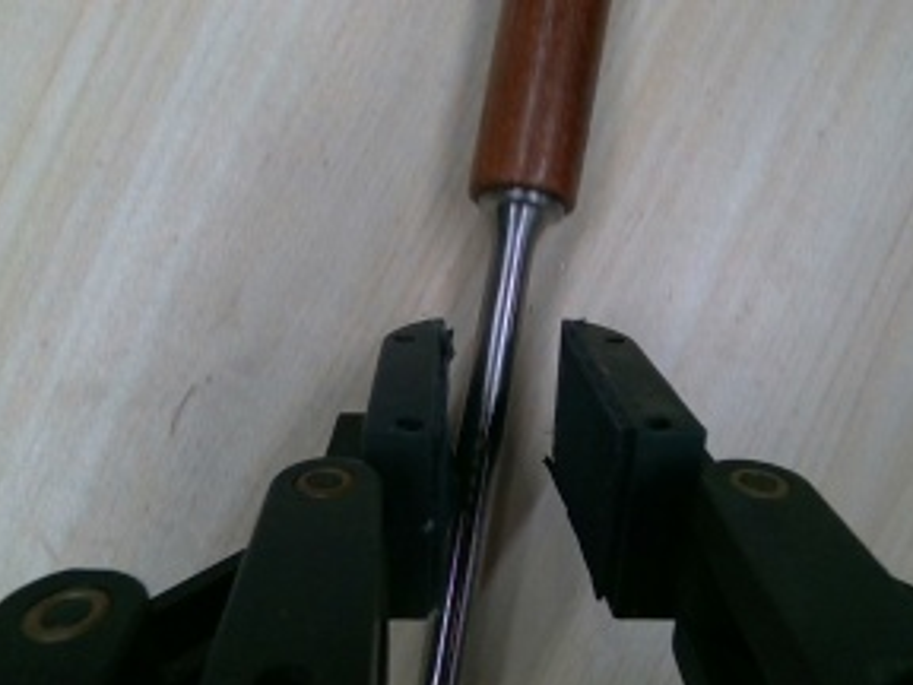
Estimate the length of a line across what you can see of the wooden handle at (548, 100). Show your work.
Actual span ≈ 1.6 cm
Edges: (486, 90), (592, 108)
Span in the image = √((592 − 486)² + (108 − 90)²) = 108 px
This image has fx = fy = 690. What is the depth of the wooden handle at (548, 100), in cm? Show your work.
Depth = focal length × actual span / span in the image = 690 × 1.6 / 108 = 10.2 cm
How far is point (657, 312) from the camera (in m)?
0.12
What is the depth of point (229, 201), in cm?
12.0
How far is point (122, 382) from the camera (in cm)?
11.8
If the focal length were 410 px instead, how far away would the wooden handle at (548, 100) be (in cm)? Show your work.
Depth = focal length × actual span / span in the image = 410 × 1.6 / 108 = 6.1 cm
